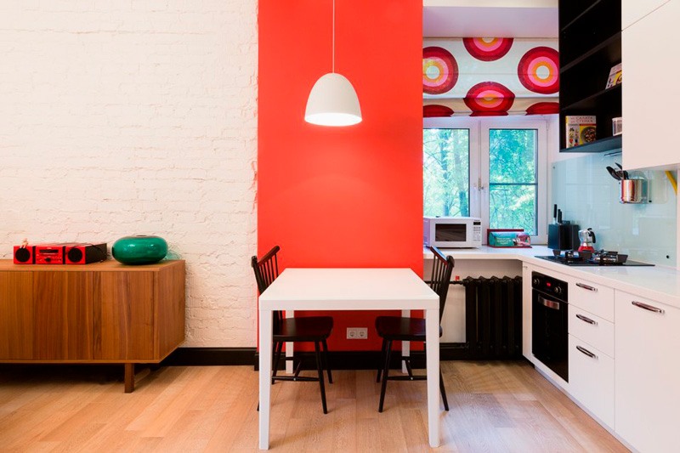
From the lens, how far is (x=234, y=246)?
10.0 ft

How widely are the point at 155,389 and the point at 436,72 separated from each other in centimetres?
316

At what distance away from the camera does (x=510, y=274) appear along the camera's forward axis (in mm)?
3168

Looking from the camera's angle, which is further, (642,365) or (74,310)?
(74,310)

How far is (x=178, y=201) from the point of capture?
3.03 m

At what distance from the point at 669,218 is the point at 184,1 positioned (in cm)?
345

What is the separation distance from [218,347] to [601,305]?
8.15 ft

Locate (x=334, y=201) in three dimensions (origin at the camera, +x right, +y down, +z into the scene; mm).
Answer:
(-39, -181, 2941)

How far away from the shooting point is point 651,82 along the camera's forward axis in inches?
79.7

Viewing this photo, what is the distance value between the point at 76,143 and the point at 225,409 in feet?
7.07

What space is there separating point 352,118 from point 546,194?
6.73 feet

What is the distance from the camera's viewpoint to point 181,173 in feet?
9.93

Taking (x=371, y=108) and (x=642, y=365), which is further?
(x=371, y=108)

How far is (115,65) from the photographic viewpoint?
2998 millimetres

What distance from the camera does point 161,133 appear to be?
3.02m

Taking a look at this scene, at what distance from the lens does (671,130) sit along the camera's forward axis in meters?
1.92

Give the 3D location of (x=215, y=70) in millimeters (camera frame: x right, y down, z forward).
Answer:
(-908, -1140, 3021)

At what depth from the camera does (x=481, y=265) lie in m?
3.16

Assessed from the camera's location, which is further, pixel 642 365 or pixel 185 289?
pixel 185 289

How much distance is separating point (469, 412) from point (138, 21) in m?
3.41

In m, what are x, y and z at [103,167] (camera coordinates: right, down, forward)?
(-1.72, -0.43, 3.01)

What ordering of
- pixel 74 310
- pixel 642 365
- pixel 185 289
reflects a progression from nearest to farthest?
pixel 642 365, pixel 74 310, pixel 185 289

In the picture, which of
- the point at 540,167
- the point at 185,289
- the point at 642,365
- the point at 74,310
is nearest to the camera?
the point at 642,365
